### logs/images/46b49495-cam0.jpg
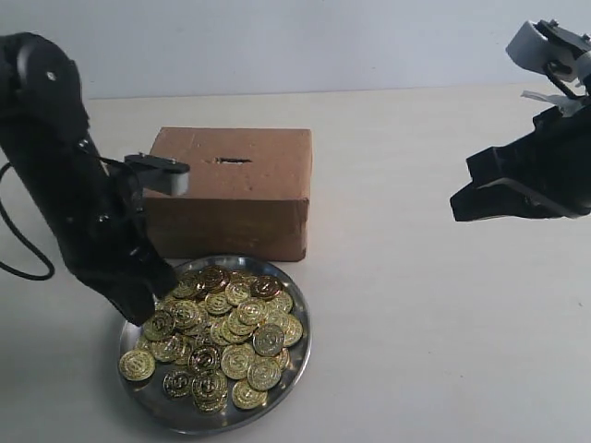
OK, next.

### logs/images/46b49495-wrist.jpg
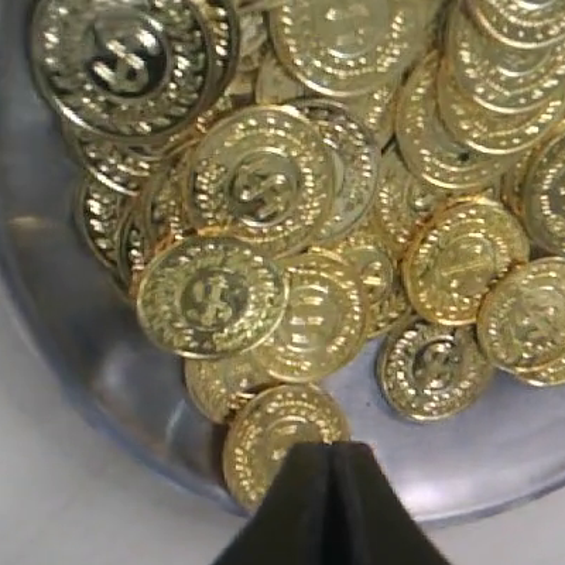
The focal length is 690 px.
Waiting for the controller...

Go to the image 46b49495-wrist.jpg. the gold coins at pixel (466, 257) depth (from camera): 0.178 meters.
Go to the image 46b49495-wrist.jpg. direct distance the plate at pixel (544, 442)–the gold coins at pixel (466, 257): 0.065 meters.
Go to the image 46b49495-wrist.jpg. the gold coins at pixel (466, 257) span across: 0.034 meters.
